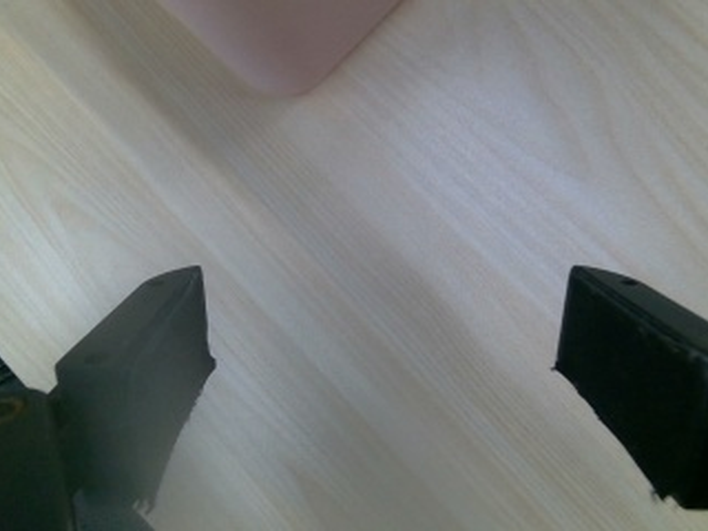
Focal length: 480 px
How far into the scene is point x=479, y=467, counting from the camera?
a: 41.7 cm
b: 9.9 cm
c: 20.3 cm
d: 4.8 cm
c
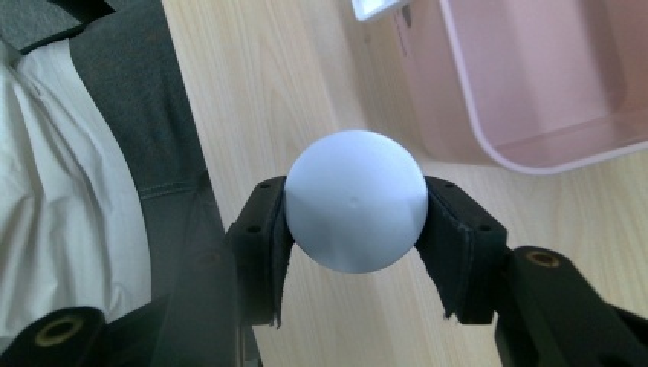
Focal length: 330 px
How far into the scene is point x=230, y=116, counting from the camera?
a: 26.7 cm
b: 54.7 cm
a
